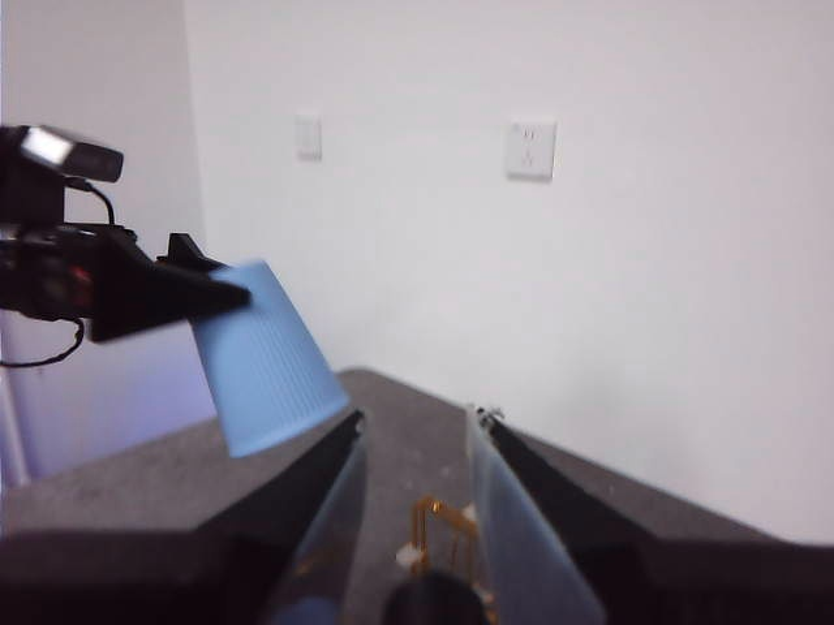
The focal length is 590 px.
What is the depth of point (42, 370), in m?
1.405
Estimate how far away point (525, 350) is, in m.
1.009
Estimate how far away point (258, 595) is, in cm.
6.4
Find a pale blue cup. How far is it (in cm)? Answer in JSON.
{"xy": [274, 384], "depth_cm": 31.2}
